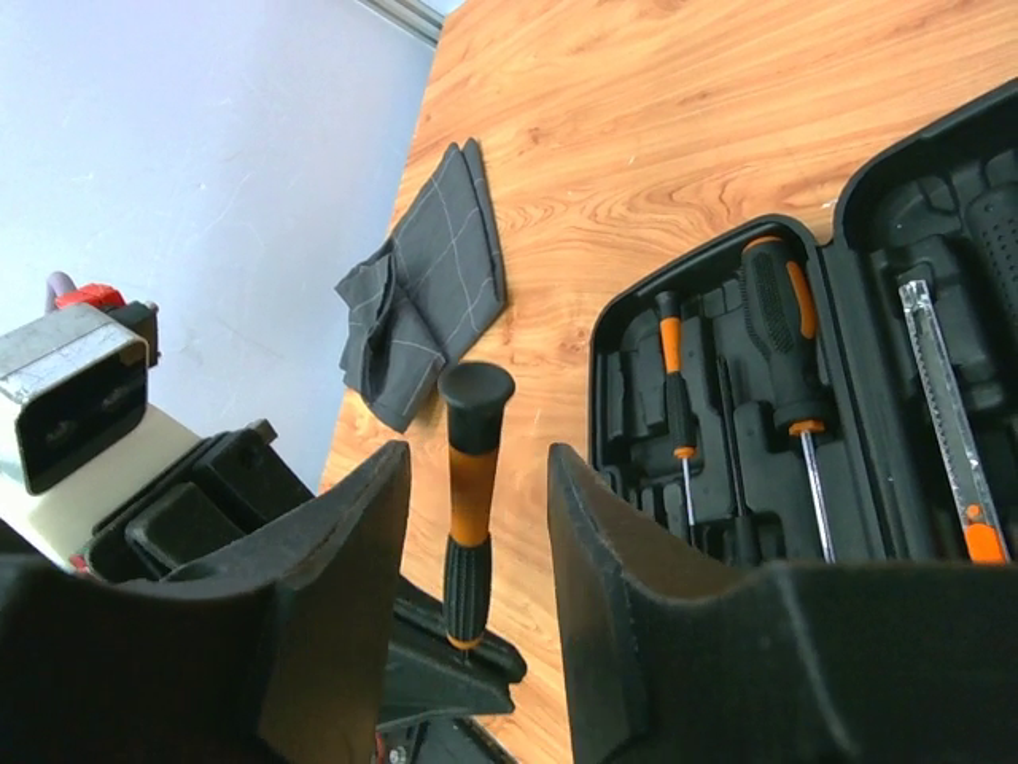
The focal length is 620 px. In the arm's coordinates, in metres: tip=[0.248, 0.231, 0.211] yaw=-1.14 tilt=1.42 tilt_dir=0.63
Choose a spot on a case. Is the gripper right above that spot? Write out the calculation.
Case: at (928, 214)
Where the gripper would land: (477, 458)
Error right in the image: about 0.066 m
Error up in the image: about 0.131 m
Image right, in the arm's axes = (cos(yaw), sin(yaw)) = (cos(-1.14), sin(-1.14)) = (0.418, -0.909)
Image up, in the arm's axes = (-sin(yaw), cos(yaw)) = (0.909, 0.418)
Move = error right * image right + error up * image up = 0.066 * (0.418, -0.909) + 0.131 * (0.909, 0.418) = (0.147, -0.005) m
Goal = tip + move = (0.248, 0.231) + (0.147, -0.005) = (0.395, 0.226) m
Distance to move = sqrt(0.147^2 + (-0.005)^2) = 0.147 m
Lined up (within 0.02 m)? 0.147 >= 0.02, so no
